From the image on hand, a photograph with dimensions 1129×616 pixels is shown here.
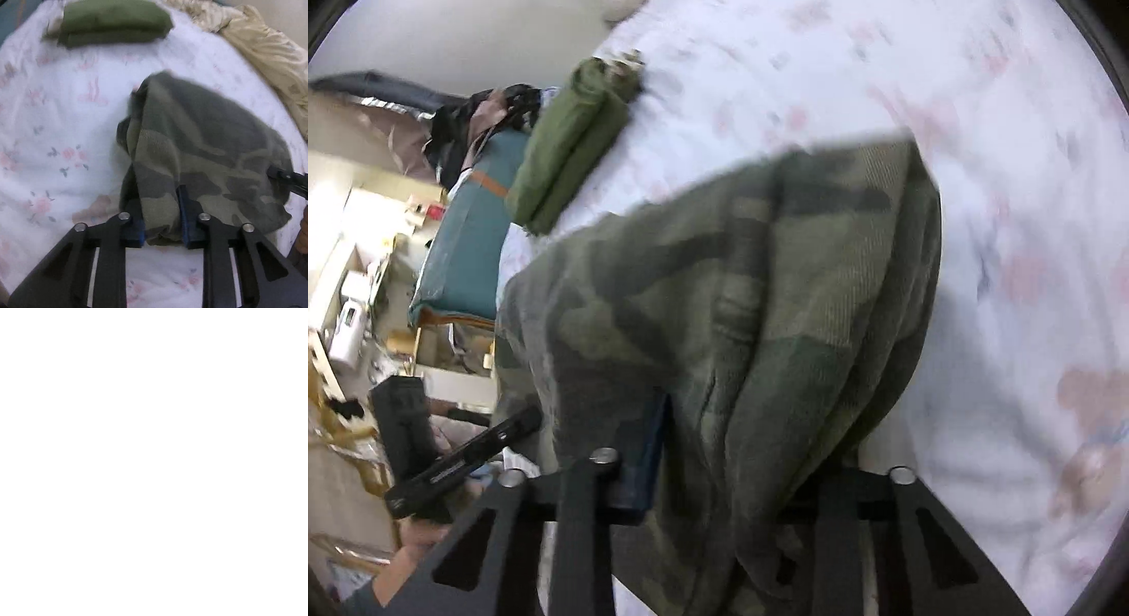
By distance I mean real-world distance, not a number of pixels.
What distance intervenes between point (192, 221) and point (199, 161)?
0.268 ft

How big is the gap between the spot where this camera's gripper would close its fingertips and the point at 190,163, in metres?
0.039

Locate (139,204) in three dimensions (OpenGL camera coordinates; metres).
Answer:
(-0.010, -0.034, -0.093)

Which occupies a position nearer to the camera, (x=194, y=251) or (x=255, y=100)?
(x=194, y=251)

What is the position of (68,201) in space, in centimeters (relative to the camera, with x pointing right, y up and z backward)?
(-9.8, -5.5, -14.1)

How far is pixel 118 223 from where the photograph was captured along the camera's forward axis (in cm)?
7.2

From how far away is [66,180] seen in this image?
0.149 m

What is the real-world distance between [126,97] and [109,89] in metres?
0.033

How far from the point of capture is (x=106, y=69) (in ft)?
0.738

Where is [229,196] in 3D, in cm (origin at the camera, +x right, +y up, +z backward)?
(8.9, -5.2, -15.3)

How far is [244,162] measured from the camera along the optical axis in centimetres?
16.0

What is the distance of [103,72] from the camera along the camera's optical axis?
0.725ft

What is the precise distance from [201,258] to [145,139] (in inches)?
7.15

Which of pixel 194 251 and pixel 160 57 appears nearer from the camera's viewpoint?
pixel 194 251

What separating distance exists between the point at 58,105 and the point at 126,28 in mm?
222

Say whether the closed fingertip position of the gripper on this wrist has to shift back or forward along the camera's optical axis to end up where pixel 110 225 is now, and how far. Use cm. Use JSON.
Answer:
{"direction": "back", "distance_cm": 6.0}

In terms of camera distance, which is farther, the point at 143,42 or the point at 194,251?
the point at 143,42

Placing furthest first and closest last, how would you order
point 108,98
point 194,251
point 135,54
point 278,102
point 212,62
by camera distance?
1. point 278,102
2. point 212,62
3. point 135,54
4. point 108,98
5. point 194,251

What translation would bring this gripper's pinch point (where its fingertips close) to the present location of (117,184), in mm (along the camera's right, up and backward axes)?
(-52, -3, -37)

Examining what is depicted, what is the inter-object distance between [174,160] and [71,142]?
0.133m

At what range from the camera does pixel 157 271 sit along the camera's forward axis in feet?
0.461

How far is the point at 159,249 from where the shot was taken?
0.150 metres

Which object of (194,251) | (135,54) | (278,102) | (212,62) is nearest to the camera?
(194,251)

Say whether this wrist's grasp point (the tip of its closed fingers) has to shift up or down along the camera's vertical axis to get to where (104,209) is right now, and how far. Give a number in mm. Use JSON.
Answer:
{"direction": "down", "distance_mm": 30}

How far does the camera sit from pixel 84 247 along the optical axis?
0.188 ft

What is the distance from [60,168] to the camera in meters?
0.151

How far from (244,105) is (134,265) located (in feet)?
1.343
